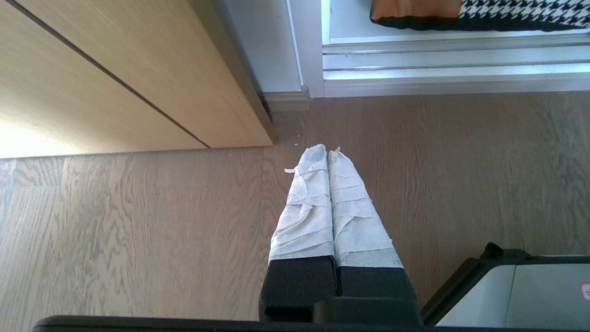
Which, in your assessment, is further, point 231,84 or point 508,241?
point 508,241

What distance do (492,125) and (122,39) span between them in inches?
29.30

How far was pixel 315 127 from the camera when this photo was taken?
72.6 cm

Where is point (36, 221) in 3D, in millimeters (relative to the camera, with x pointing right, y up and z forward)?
(-637, -127, 730)

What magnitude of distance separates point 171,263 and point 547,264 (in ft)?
2.254

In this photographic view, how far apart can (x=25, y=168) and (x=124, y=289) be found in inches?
16.66

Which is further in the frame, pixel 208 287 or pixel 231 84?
pixel 208 287

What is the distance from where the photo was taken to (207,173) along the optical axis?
28.41 inches

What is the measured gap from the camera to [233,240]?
2.232 feet

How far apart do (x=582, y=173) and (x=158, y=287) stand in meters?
0.975

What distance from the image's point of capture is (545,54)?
2.032 ft

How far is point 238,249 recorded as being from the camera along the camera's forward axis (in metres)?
0.675

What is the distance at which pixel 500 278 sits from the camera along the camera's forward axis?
390 mm

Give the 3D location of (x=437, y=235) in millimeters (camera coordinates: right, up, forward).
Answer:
(308, -143, 646)

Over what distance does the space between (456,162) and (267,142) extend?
17.09 inches

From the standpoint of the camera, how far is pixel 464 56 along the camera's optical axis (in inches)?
25.75

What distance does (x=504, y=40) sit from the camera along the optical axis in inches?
25.27

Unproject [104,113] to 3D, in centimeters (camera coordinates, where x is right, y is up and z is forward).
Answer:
(-32.9, 9.8, 51.2)

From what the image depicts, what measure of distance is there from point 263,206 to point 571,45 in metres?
0.749

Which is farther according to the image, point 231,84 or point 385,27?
point 385,27

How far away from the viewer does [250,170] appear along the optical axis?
71.5cm
